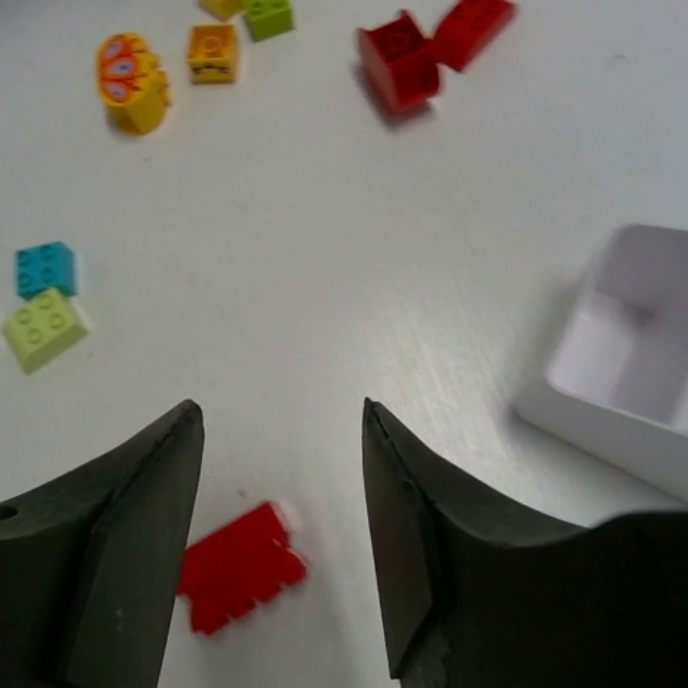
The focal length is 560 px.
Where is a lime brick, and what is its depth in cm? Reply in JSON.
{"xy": [45, 326], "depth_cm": 34.5}
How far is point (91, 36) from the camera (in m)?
0.435
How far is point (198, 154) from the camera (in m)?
0.390
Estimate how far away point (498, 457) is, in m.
0.310
